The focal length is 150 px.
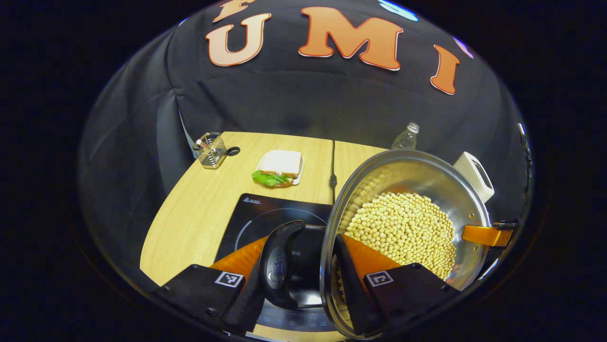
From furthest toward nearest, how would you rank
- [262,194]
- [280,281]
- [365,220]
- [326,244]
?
[262,194] → [365,220] → [326,244] → [280,281]

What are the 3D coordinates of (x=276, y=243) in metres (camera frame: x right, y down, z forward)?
(-0.021, 0.063, 0.104)

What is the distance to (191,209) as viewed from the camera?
10.86 inches

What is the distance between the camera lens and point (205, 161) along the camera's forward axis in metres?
0.352

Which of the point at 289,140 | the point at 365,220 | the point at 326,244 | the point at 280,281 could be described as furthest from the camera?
the point at 289,140

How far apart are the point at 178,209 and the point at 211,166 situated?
168 millimetres

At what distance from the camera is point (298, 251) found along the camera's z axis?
0.207 m

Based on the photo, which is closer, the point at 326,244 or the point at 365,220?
the point at 326,244

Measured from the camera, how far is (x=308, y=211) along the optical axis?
0.905ft

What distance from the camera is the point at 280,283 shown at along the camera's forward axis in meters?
0.071

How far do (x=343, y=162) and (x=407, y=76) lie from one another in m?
0.419

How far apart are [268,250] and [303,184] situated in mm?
280

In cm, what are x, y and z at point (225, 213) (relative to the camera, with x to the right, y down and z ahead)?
(-17.0, 10.0, 28.4)

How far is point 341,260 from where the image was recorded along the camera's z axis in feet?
0.295

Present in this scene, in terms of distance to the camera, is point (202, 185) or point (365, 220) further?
point (202, 185)

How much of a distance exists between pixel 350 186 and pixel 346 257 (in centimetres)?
7.2

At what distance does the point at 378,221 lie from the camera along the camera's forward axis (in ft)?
0.543

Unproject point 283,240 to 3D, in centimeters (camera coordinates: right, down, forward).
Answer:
(-1.6, 6.2, 10.9)

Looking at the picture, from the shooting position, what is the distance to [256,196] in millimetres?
296

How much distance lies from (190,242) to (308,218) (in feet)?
0.862

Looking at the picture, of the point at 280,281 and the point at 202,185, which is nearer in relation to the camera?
the point at 280,281

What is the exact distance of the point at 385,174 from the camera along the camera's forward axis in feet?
0.557

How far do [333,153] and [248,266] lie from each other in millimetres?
437
